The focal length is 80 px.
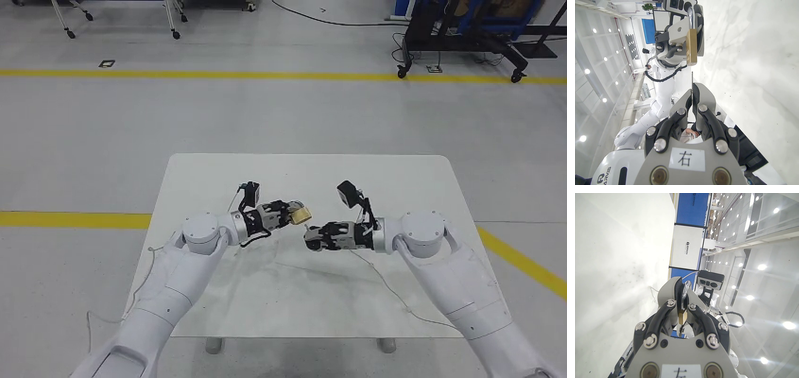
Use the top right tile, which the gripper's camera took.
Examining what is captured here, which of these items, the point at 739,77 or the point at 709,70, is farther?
the point at 709,70

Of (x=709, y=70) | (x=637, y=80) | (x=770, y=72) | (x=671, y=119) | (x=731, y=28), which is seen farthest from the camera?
(x=637, y=80)

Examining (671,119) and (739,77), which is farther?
(739,77)

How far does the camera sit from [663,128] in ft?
0.260

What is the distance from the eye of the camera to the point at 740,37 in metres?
0.214

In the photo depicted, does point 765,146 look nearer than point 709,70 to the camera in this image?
Yes

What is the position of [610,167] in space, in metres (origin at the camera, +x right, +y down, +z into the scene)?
(-0.304, 0.312, 0.275)

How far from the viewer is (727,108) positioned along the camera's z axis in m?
0.310

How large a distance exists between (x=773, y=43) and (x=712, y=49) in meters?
0.222

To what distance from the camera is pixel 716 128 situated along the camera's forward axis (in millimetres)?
75

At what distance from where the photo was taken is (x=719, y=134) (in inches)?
2.75

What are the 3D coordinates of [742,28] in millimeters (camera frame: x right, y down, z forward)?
(141, -151, 204)

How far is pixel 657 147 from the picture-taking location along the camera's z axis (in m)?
0.066

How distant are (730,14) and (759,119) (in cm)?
30.1

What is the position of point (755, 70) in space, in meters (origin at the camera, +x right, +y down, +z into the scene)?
(0.159, -0.041, 0.191)

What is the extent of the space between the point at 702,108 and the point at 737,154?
0.163 feet

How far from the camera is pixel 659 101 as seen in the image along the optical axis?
445 millimetres

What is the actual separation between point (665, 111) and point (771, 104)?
0.434 meters

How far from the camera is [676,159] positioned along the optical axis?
59 mm

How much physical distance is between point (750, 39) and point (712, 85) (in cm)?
22.4

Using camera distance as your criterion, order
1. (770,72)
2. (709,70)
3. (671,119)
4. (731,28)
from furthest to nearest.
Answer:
1. (709,70)
2. (731,28)
3. (770,72)
4. (671,119)

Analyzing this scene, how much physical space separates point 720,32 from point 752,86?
0.704ft

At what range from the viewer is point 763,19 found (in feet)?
0.500
